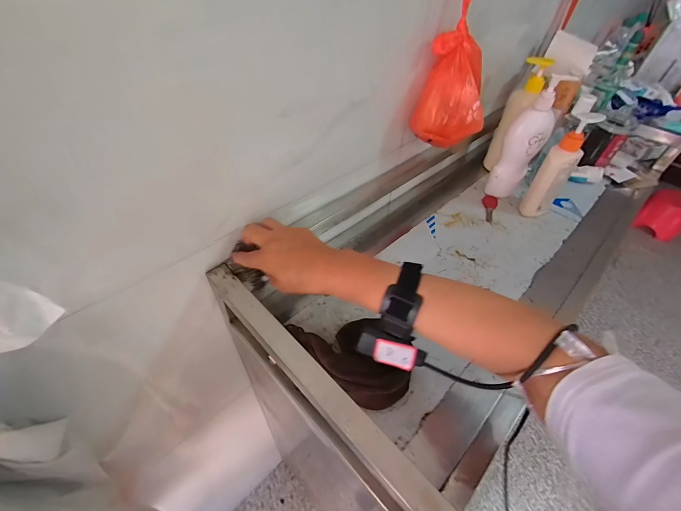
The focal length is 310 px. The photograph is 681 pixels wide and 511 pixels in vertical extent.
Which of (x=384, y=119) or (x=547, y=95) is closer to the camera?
(x=384, y=119)

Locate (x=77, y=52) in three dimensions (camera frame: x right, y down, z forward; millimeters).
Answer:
(-195, -151, 234)

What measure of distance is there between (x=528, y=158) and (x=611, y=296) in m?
1.560

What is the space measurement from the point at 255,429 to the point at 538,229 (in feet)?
3.790

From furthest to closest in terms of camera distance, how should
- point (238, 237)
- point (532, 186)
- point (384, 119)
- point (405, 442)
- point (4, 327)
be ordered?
1. point (532, 186)
2. point (384, 119)
3. point (238, 237)
4. point (405, 442)
5. point (4, 327)

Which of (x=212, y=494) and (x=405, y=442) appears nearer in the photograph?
(x=405, y=442)

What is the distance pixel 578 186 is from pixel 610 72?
36.0 centimetres

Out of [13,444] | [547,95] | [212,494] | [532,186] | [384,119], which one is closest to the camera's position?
[13,444]

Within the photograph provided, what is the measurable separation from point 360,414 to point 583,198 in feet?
2.255

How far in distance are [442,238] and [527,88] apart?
0.331 meters

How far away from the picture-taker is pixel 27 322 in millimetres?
204

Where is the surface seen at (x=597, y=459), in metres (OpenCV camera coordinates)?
(0.164, 0.130, 0.201)

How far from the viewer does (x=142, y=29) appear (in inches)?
10.21

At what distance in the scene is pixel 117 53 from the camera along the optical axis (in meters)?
0.254

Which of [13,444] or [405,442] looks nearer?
[13,444]

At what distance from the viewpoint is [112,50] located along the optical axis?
25.1cm

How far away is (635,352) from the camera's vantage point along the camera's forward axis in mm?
1523

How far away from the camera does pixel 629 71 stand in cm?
87.4

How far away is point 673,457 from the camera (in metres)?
0.177

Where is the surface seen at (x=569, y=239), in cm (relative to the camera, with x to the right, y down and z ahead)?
(41.1, -2.8, 56.6)

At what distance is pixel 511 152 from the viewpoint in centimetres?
58.4

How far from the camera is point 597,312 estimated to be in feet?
5.248

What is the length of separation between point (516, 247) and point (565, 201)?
19.5 cm
